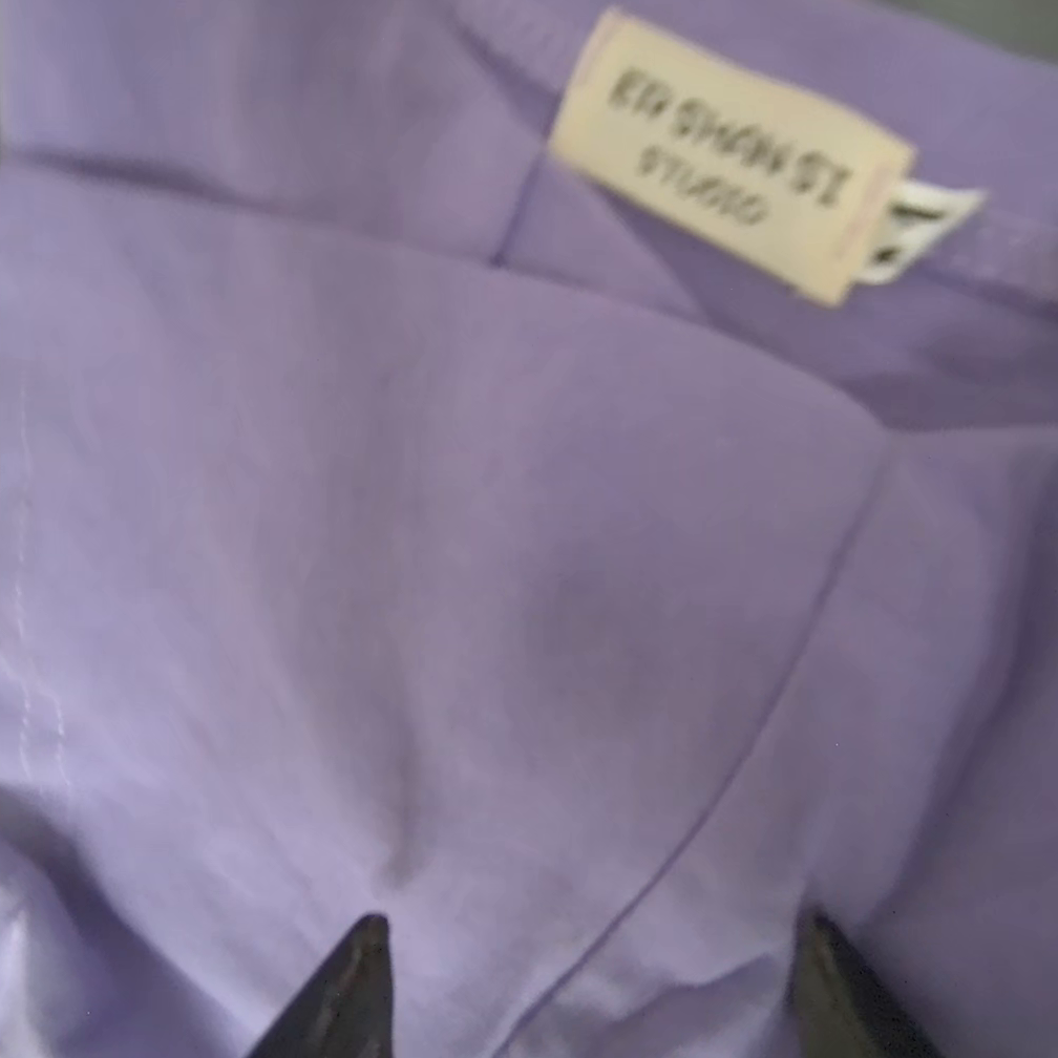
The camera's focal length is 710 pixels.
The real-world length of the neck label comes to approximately 0.042 m.
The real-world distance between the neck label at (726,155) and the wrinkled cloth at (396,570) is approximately 0.064 m.
